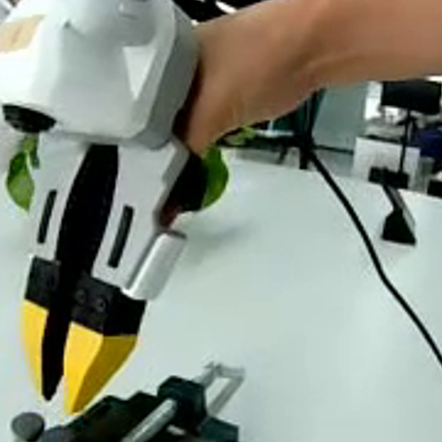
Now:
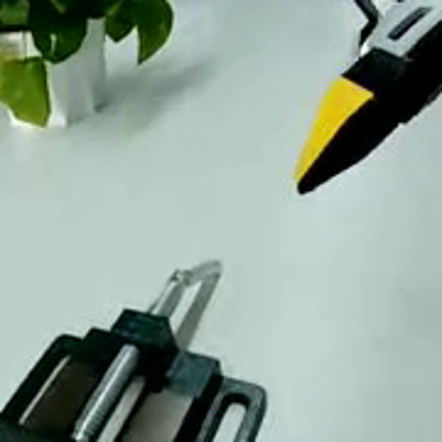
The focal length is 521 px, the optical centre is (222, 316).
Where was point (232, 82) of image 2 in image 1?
[268, 244]
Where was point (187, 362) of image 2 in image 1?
[213, 424]
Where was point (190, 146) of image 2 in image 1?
[228, 287]
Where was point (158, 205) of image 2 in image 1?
[198, 324]
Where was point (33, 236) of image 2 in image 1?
hidden
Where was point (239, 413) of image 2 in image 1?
out of view
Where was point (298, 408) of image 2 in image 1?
out of view
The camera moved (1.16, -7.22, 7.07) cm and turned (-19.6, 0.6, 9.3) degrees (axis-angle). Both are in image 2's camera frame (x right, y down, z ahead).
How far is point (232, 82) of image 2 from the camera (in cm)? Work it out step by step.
In image 1: (268, 244)
Lens distortion: too large to triangulate
Depth by eye ≈ 69.8 cm
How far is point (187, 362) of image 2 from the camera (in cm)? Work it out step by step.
In image 1: (213, 424)
Lens distortion: small
Without the rotation = (213, 424) rotated by (19.6, -0.6, -9.3) degrees = (211, 245)
Parallax in y = 245 − 362 = -117 px
Pixels from centre = 245 − 316 = -71 px
Depth = (focal length × move down − pixels from centre × move ahead) ÷ parallax = (521 × (-7.22) − (-71) × 7.07) ÷ (-117) = (-3761.62 − (-501.97)) ÷ (-117) = -3259.65 ÷ (-117) = 27.9 cm
